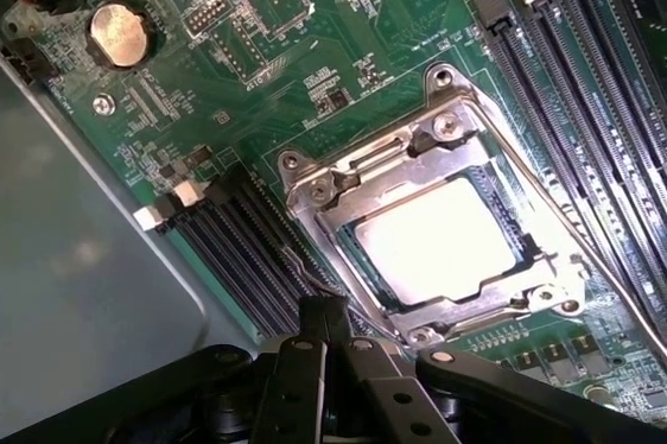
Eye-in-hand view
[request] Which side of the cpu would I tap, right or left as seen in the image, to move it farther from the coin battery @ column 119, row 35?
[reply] left
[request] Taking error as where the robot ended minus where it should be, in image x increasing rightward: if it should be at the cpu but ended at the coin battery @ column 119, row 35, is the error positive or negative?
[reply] negative
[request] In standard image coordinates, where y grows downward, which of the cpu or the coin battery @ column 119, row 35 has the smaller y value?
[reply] the coin battery
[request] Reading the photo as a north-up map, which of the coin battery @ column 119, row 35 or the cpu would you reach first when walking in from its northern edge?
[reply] the coin battery
